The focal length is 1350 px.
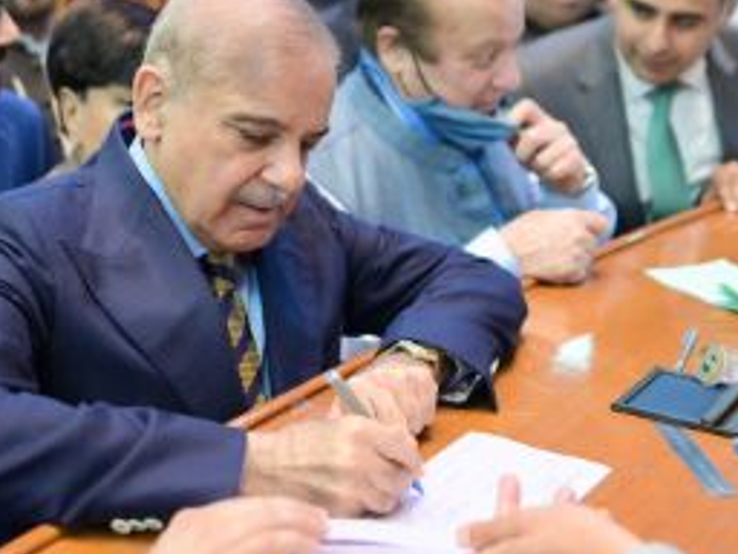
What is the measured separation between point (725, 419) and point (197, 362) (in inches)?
28.8

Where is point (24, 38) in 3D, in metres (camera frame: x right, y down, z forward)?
(-1.07, -0.74, 4.10)

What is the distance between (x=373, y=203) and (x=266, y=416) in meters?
1.07

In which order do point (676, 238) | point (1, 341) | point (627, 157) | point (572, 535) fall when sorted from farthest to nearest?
point (627, 157) > point (676, 238) > point (1, 341) > point (572, 535)

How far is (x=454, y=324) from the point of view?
2.00 metres

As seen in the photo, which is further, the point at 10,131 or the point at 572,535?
the point at 10,131

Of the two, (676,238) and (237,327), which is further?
(676,238)

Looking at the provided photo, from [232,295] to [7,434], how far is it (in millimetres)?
537

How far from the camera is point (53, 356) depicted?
6.02ft

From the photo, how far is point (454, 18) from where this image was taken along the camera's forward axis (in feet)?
8.97

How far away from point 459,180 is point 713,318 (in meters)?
0.66

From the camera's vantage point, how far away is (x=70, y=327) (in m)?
1.82

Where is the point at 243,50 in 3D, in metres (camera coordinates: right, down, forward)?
(-0.17, -0.31, 1.83)

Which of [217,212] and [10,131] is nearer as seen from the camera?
[217,212]

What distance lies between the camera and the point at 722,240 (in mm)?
2943

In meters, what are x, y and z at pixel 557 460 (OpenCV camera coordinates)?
(0.24, 0.23, 1.77)

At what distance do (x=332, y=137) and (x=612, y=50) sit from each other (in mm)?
1144

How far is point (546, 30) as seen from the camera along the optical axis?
15.4ft

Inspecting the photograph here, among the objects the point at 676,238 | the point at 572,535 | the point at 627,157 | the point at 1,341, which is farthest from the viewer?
the point at 627,157

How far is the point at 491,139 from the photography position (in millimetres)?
2858

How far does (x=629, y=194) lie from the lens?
361cm

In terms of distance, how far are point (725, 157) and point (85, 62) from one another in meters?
1.80

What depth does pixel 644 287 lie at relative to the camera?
8.39 feet
